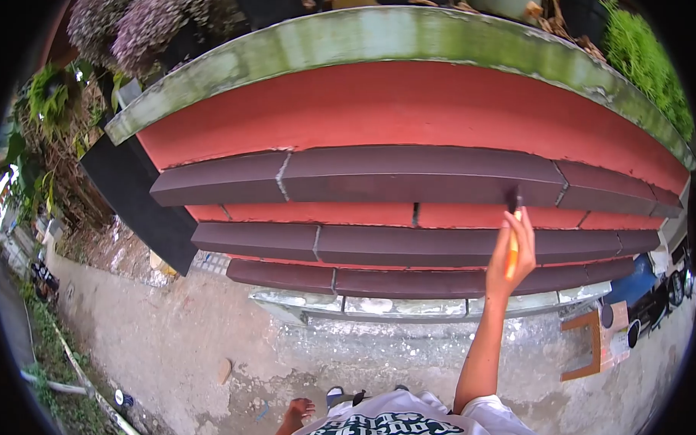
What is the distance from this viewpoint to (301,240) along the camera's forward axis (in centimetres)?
69.0

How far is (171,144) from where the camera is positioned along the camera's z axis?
50.9cm

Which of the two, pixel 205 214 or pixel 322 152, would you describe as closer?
pixel 322 152

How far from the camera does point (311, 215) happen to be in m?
0.69

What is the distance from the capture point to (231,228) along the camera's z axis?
0.76m

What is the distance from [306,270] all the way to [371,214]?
0.43 metres

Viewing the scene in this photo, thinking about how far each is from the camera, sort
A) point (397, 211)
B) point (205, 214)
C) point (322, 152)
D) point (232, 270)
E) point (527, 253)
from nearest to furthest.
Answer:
point (527, 253)
point (322, 152)
point (397, 211)
point (205, 214)
point (232, 270)

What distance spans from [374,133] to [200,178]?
462 millimetres

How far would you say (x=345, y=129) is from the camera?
0.44 m

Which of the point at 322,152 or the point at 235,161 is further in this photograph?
the point at 235,161

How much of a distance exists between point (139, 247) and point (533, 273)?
444.4 centimetres

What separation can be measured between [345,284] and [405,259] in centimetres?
24.7

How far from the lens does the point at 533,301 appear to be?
0.87 metres

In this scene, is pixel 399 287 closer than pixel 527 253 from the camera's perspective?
No

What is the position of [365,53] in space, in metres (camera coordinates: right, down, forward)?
(0.021, -0.205, 0.241)

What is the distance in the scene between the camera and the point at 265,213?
707mm

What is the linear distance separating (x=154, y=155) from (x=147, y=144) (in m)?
0.05

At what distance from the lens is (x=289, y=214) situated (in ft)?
2.28

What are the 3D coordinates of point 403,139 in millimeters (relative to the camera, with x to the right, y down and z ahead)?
(108, -154, 435)

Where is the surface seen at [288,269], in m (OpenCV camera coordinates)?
(-0.249, 0.215, 0.937)

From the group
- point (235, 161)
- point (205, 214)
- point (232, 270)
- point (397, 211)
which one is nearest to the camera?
point (235, 161)

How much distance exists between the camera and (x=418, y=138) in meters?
0.43

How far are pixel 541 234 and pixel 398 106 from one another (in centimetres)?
74.5
